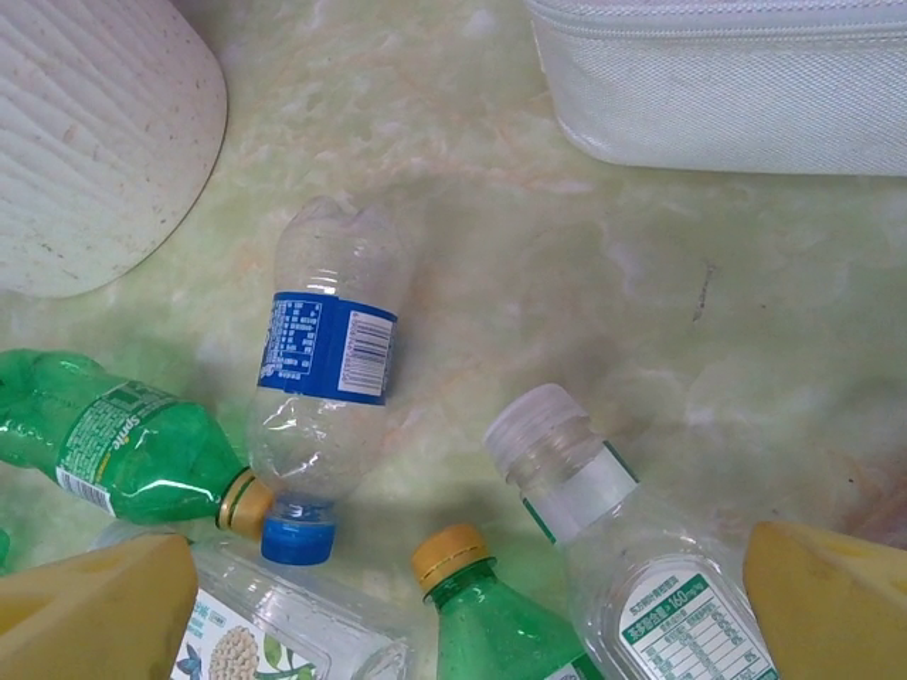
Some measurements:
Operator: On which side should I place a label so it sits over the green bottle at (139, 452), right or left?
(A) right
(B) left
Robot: B
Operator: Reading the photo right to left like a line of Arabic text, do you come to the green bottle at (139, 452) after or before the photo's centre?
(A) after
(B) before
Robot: A
